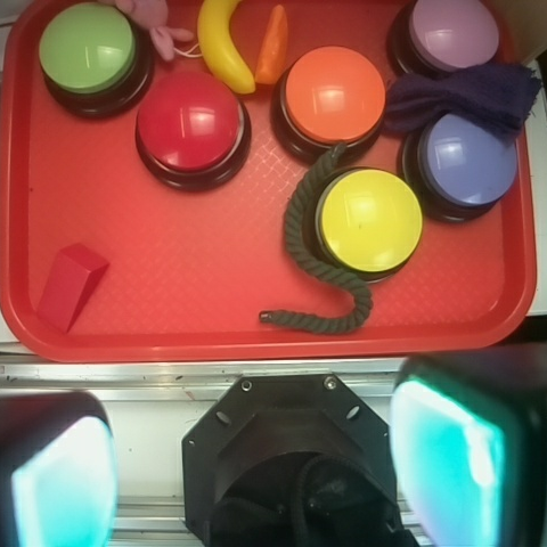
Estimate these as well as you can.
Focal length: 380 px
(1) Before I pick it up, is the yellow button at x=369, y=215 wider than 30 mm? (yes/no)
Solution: Yes.
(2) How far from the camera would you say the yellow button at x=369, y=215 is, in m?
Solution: Around 0.257 m.
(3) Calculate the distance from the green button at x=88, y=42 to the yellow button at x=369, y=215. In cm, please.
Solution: About 23.6 cm apart.
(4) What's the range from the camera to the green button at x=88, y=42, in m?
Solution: Somewhere near 0.258 m.
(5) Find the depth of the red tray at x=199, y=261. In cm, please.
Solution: Somewhere near 28.9 cm.
